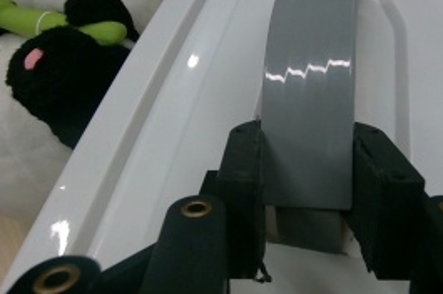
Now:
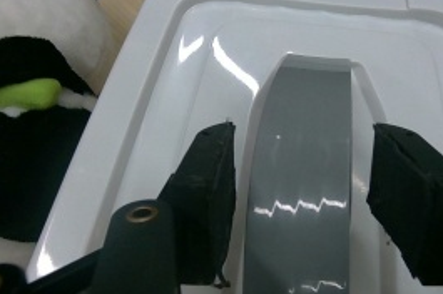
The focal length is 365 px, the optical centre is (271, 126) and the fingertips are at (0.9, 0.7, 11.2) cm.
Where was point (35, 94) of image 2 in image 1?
[106, 31]
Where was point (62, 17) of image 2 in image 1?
out of view
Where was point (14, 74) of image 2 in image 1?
[91, 15]
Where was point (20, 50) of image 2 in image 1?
out of view
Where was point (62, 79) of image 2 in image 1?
[127, 26]
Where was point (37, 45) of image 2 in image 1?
out of view
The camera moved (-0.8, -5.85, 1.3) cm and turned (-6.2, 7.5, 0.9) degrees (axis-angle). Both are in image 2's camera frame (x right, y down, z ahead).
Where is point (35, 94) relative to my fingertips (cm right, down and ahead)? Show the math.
Match in image 1: (106, 31)
Lens distortion: small
With the camera's turn undone = (106, 31) rotated by (6.2, -7.5, -0.9) degrees = (35, -18)
Shift in y = -18 − 94 = -112 px
Pixels from centre = -18 − 126 = -144 px
Depth = (focal length × move down − pixels from centre × move ahead) / shift = (365 × (-5.85) − (-144) × 1.3) / (-112) = (-2135.25 − (-187.2)) / (-112) = -1948.05 / (-112) = 17.4 cm
Right of the camera ≈ -11.4 cm
Down from the camera ≈ -1.6 cm
From the fingertips = (right, down, depth) − fingertips = (-11.4, -1.6, 17.4) − (0.9, 0.7, 11.2) = (-12.3, -2.3, 6.2) cm
Would the fingertips close on that exact spot? no
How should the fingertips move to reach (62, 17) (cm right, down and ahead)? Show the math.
Match in image 1: out of view, so can't triangulate
Depth by eye ≈ 22.5 cm
Right of the camera = (x − centre x) × depth / focal length = (62 − 271) × 22.5 / 365 = -12.9 cm
Down from the camera = (y − centre y) × depth / focal length = (17 − 126) × 22.5 / 365 = -6.7 cm
From the fingertips = (right, down, depth) − fingertips = (-12.9, -6.7, 22.5) − (0.9, 0.7, 11.2) = (-13.8, -7.4, 11.3) cm
Would the fingertips close on that exact spot? no
